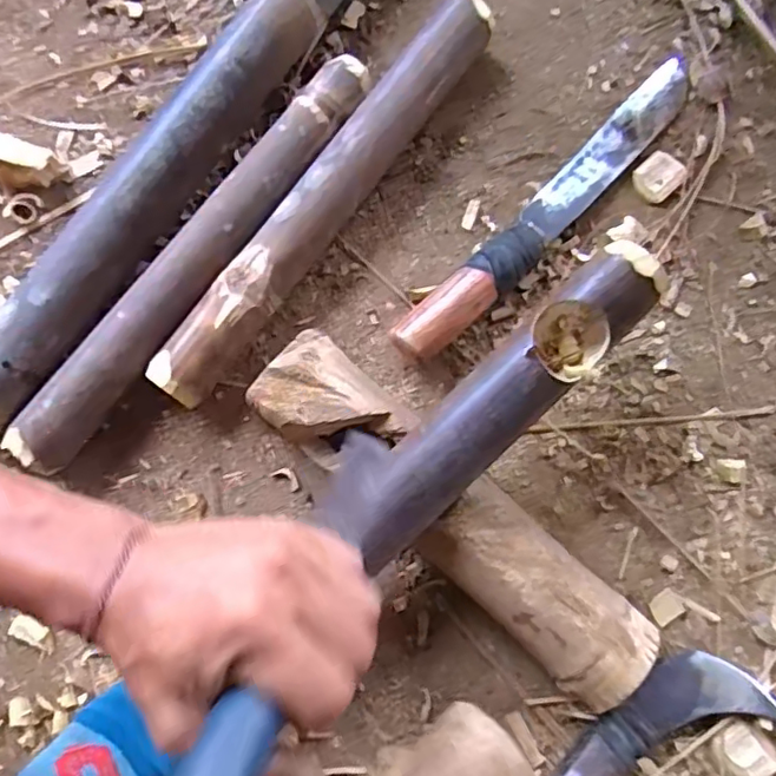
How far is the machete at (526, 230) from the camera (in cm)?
52.0
